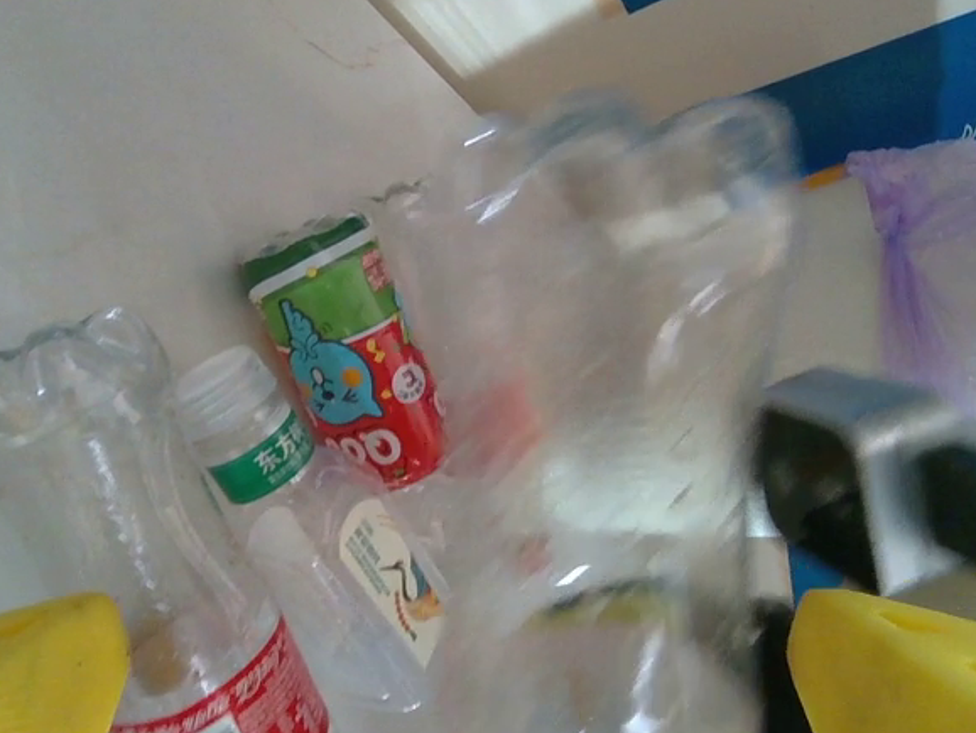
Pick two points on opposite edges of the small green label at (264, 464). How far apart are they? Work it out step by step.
Physical span ≈ 3.7 cm
Edges: (225, 491), (308, 434)
Span in the image = √((308 − 225)² + (491 − 434)²) = 101 px
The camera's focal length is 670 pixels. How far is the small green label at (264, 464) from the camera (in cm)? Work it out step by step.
Depth = focal length × physical span / span in the image = 670 × 3.7 / 101 = 24.5 cm
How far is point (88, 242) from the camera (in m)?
0.25
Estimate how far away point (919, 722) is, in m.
0.07
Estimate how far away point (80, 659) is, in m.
0.09
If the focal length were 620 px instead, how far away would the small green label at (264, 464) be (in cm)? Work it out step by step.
Depth = focal length × physical span / span in the image = 620 × 3.7 / 101 = 22.7 cm
